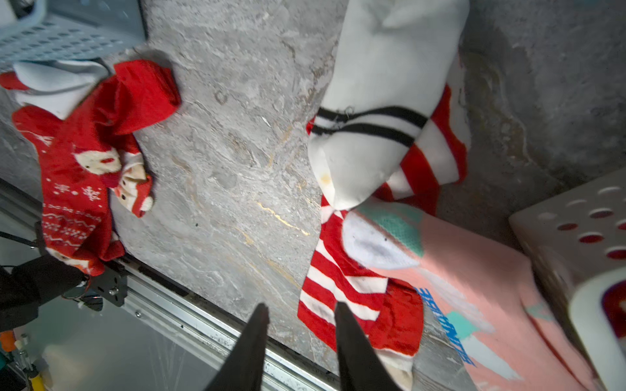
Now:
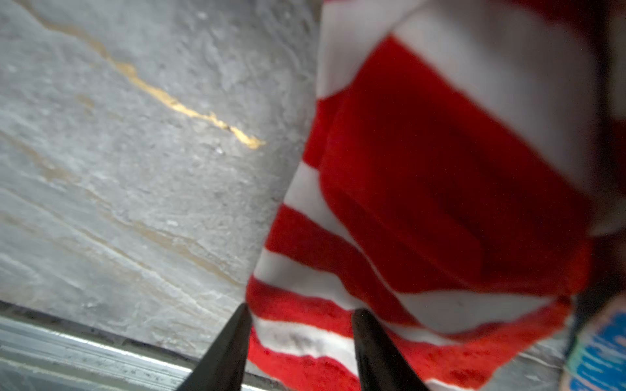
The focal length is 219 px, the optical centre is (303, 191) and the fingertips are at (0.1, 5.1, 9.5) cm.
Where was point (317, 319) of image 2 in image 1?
[327, 301]
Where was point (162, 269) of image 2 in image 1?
[272, 279]
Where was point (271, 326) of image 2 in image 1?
[311, 299]
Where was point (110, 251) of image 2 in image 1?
[255, 270]
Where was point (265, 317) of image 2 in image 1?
[309, 294]
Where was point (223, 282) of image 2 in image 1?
[293, 286]
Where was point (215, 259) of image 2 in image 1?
[292, 274]
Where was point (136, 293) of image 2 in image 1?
[258, 292]
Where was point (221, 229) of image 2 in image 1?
[295, 261]
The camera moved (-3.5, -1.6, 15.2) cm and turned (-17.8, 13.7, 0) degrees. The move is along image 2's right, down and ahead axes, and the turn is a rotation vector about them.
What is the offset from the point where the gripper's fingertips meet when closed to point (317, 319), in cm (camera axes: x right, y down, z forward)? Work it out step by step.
In image 1: (327, 301)
Lens distortion: small, but non-square pixels can throw off triangulation
Depth by eye ~ 8.9 cm
Right of the camera ~ 0.6 cm
Down from the camera ~ 4.9 cm
From the fingertips = (right, down, depth) - fingertips = (0.6, 4.9, 8.9) - (0.1, 5.1, 9.5) = (0.5, -0.2, -0.6) cm
Would closing now pinch that exact spot? yes
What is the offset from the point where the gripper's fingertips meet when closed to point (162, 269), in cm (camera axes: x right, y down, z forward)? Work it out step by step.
In image 1: (272, 279)
Lens distortion: small, but non-square pixels can throw off triangulation
Depth by eye ~ 9.1 cm
Right of the camera ~ -5.9 cm
Down from the camera ~ 3.0 cm
From the fingertips = (right, down, depth) - fingertips = (-5.9, 3.0, 9.1) - (0.1, 5.1, 9.5) = (-6.0, -2.1, -0.4) cm
Would closing now pinch that exact spot? no
